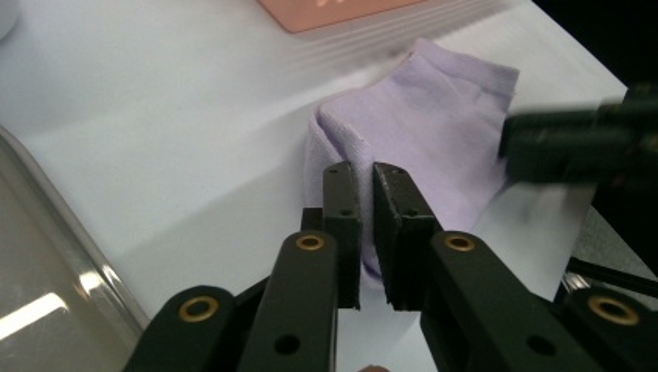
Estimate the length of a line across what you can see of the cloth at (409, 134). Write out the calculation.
Real span ≈ 8.6 cm
Endpoints: (375, 83), (471, 228)
Apparent span = sqrt((471 - 375)^2 + (228 - 83)^2) = 174 px
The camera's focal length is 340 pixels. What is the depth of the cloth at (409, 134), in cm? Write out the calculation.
Depth = focal length * real span / apparent span = 340 * 8.6 / 174 = 16.8 cm
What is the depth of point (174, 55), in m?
0.139
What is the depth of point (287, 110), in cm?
15.0
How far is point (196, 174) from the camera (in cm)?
11.9
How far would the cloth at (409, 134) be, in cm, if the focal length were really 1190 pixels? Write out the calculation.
Depth = focal length * real span / apparent span = 1190 * 8.6 / 174 = 58.8 cm
